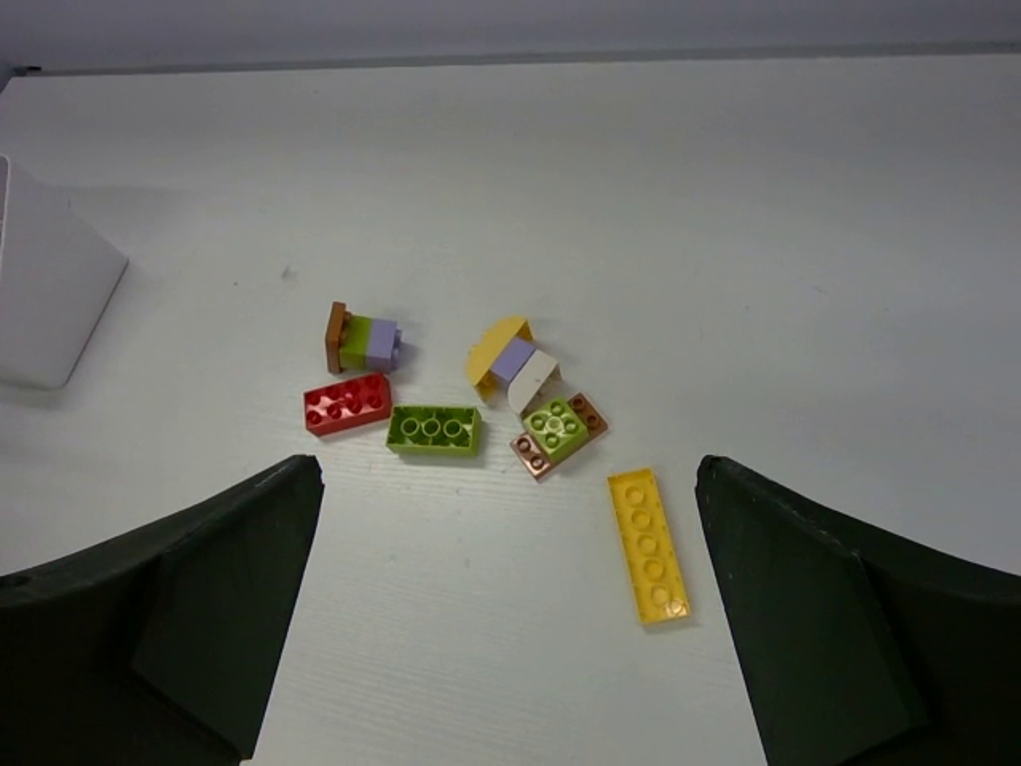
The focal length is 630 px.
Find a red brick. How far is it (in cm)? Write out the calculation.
Location: (346, 404)
Edges: (304, 416), (389, 393)
Size in the image = sqrt((389 - 304)**2 + (416 - 393)**2) = 88 px
Real size ~ 6.7 cm
Distance = focal length * real size / size in the image = 630 * 6.7 / 88 = 48.0 cm
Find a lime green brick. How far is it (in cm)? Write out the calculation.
Location: (434, 430)
Edges: (434, 453), (435, 405)
Size in the image = sqrt((435 - 434)**2 + (453 - 405)**2) = 48 px
Real size ~ 3.5 cm
Distance = focal length * real size / size in the image = 630 * 3.5 / 48 = 45.9 cm
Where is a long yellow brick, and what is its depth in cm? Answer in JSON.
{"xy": [650, 544], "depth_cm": 39.9}
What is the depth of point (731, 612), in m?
0.126
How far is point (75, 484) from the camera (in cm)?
50.7
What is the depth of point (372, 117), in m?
0.621
